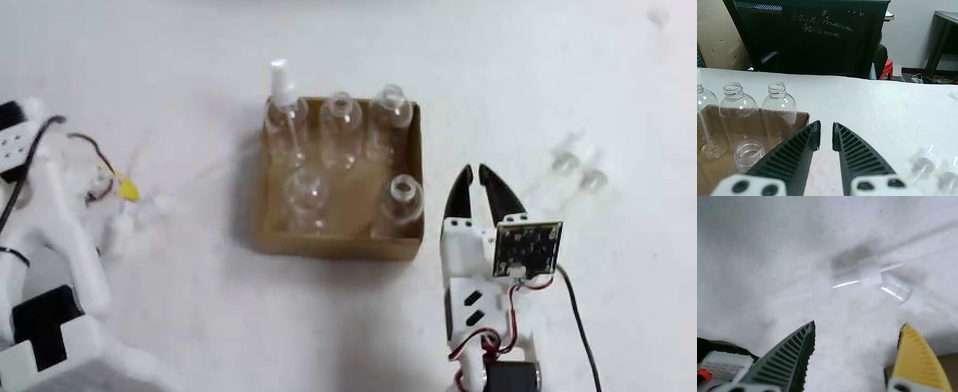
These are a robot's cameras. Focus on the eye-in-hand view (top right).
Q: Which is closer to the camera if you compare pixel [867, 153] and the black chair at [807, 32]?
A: pixel [867, 153]
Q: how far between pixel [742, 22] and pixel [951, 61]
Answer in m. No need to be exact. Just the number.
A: 2.47
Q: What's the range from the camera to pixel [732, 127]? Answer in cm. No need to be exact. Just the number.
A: 22
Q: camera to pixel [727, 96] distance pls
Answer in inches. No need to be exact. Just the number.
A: 8
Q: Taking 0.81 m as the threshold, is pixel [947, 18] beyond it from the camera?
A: Yes
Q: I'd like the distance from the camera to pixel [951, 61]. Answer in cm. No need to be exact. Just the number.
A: 230
